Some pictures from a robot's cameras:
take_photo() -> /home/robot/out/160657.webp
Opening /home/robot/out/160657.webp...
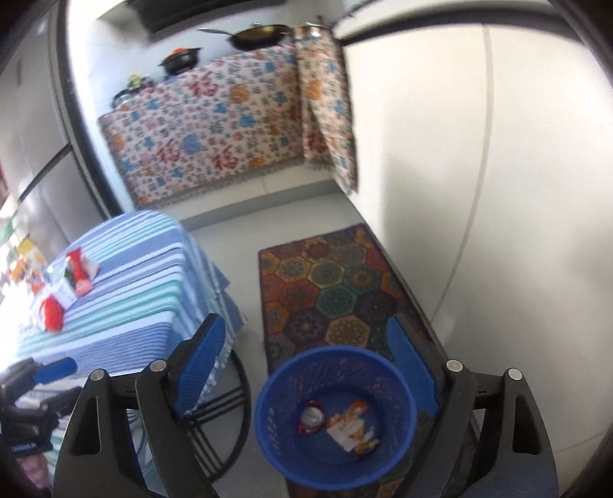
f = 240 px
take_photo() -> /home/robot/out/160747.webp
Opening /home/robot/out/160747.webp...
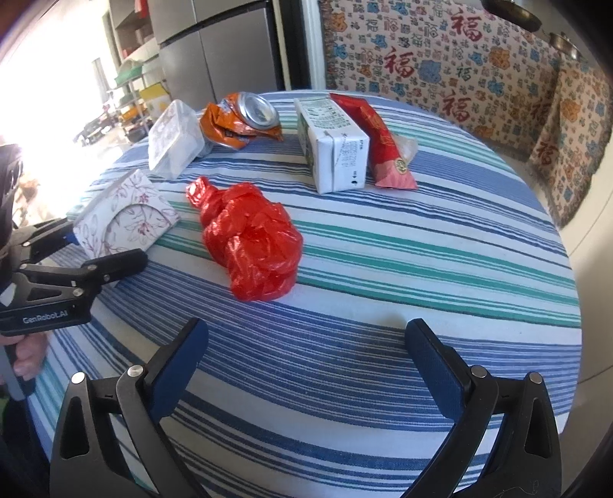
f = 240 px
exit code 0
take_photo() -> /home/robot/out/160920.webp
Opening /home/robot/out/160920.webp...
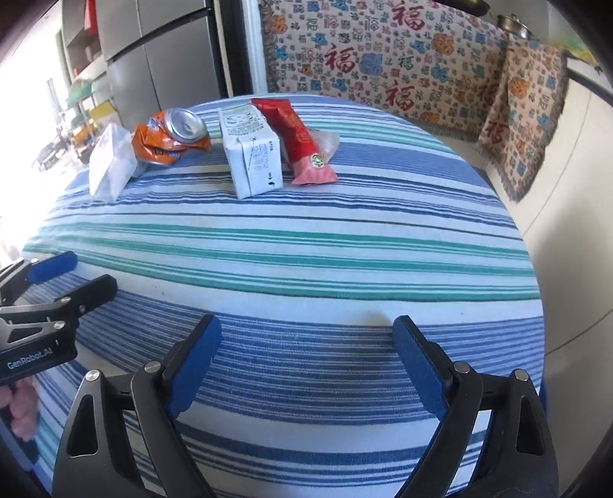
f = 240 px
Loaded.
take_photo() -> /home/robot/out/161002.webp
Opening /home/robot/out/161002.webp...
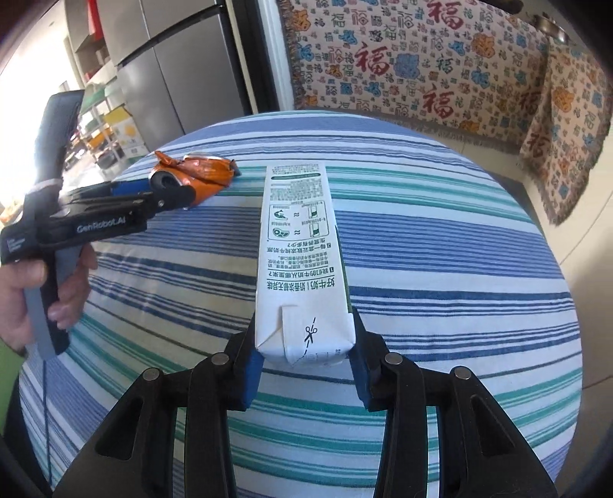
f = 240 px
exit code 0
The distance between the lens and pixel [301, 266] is 110mm.
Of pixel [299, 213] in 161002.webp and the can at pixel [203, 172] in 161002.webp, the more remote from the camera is the can at pixel [203, 172] in 161002.webp.
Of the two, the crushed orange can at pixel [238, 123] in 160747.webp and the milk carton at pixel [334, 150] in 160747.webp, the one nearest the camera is the milk carton.
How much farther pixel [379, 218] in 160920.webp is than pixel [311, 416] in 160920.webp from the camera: 72mm.
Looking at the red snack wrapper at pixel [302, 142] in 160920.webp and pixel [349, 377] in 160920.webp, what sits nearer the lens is pixel [349, 377] in 160920.webp.
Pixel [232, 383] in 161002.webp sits 72mm from the camera.
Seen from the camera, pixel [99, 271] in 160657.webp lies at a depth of 334mm.
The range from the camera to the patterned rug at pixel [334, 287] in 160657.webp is 819mm.
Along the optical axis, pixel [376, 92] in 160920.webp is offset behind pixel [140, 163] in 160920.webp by 534mm.
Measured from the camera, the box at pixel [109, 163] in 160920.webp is 170mm away.
